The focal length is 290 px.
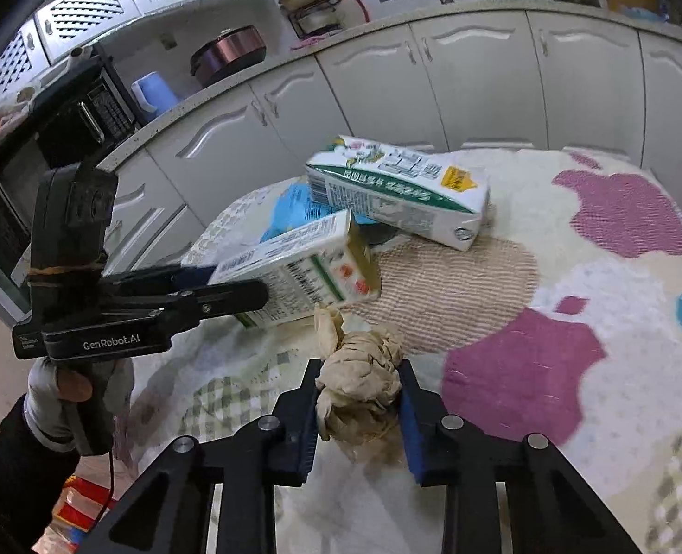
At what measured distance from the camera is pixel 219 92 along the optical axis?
2.293 ft

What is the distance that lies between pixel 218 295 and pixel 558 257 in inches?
8.00

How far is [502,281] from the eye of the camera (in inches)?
5.71

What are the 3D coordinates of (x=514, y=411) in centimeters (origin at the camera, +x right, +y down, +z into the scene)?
(7.6, 5.8, 9.8)

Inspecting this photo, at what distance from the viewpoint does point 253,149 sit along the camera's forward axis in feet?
2.84

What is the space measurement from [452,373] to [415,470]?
0.07 metres

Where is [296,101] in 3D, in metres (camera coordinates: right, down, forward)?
(-0.183, -0.709, 0.989)

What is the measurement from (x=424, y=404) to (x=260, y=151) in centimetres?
98.6

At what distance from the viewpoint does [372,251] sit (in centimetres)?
20.8

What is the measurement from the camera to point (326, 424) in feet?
0.29

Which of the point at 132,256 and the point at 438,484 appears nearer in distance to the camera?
the point at 438,484

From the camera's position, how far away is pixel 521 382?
10.5 centimetres

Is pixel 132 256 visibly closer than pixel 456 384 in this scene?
No

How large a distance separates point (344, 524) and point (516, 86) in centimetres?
125.7

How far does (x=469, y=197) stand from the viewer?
15.1 centimetres

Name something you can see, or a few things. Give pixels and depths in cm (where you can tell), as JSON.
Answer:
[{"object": "crumpled brown paper wad", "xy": [360, 384], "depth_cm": 9.2}, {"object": "round table", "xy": [605, 384]}, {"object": "green-and-white milk carton", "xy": [397, 195], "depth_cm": 16.1}, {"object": "microwave", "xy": [73, 121]}]

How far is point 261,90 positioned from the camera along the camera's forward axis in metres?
0.84

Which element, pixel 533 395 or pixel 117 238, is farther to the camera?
pixel 117 238
